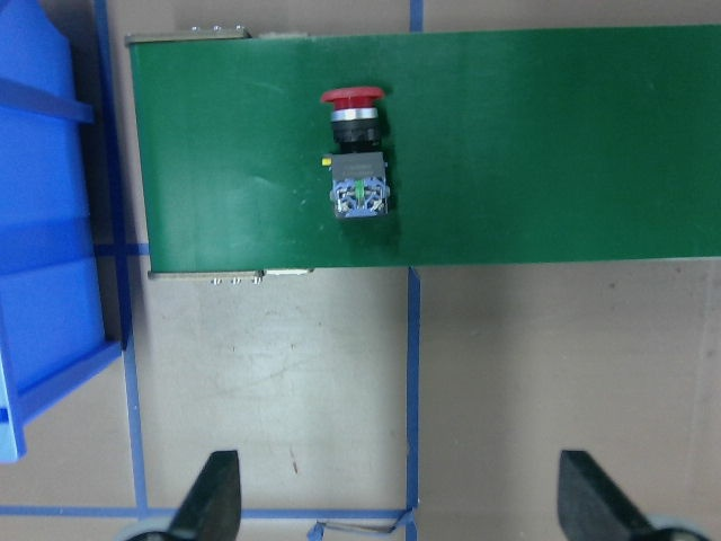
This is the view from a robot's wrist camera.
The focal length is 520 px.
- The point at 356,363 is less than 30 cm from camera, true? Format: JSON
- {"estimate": false}
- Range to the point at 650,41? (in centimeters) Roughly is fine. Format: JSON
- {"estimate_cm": 33}
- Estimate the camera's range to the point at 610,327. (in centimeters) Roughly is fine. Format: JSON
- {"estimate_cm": 43}
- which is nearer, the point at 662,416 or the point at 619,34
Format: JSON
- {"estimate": "point at 619,34"}
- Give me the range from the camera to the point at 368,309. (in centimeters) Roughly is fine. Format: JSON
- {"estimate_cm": 43}
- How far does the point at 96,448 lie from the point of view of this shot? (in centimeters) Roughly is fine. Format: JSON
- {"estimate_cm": 46}
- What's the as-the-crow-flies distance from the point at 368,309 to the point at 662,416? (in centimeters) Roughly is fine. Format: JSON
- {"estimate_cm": 27}
